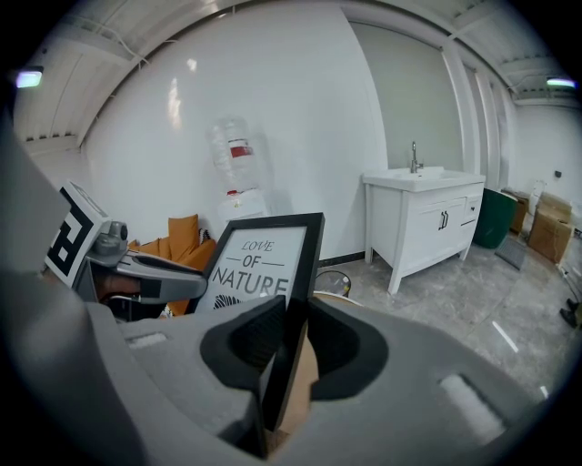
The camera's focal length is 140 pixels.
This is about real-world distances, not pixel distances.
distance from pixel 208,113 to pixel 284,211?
103.1 centimeters
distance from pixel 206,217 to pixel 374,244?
153.1 centimeters
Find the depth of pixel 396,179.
65.2 centimeters
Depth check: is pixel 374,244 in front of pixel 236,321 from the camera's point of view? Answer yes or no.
no
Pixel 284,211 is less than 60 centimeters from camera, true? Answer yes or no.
no
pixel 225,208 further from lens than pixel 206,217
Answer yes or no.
no
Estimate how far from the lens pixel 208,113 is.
79.0 centimeters
